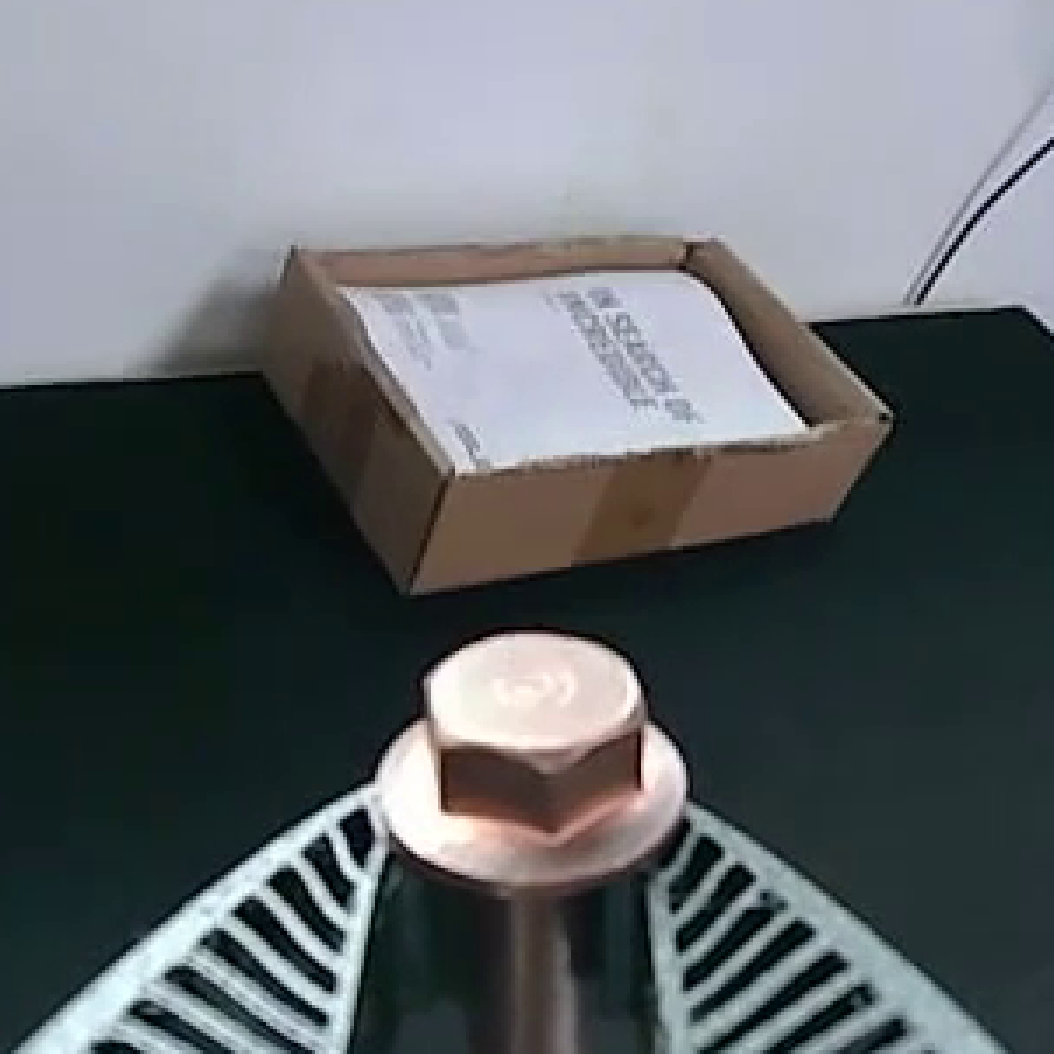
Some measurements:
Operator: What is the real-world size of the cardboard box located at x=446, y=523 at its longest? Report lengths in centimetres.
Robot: 20.3 centimetres.
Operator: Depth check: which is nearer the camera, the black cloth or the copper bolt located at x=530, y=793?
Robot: The copper bolt.
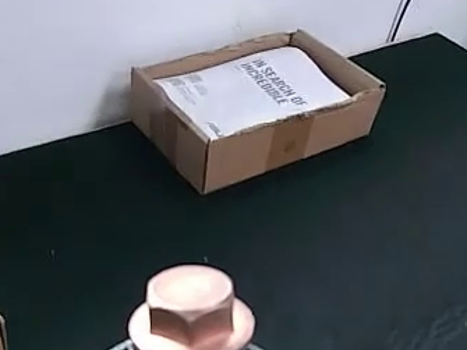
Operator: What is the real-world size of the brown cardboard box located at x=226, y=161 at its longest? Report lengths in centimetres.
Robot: 20.0 centimetres.
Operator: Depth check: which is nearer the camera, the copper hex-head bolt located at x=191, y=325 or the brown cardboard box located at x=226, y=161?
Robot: The copper hex-head bolt.
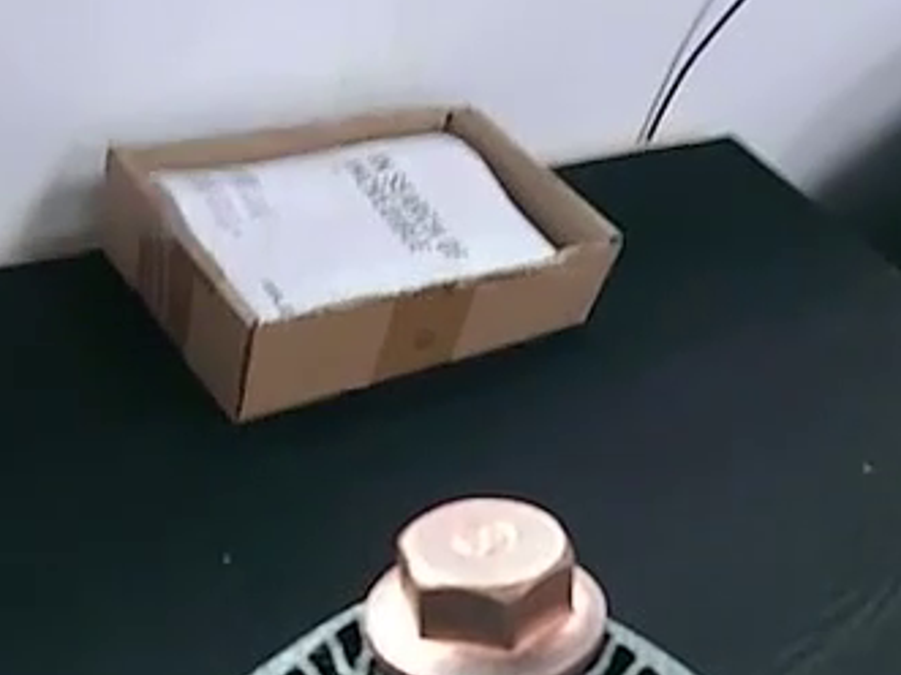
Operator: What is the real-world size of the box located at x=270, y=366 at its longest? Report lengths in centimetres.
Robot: 20.2 centimetres.
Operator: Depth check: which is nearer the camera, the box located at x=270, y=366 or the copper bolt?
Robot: The copper bolt.
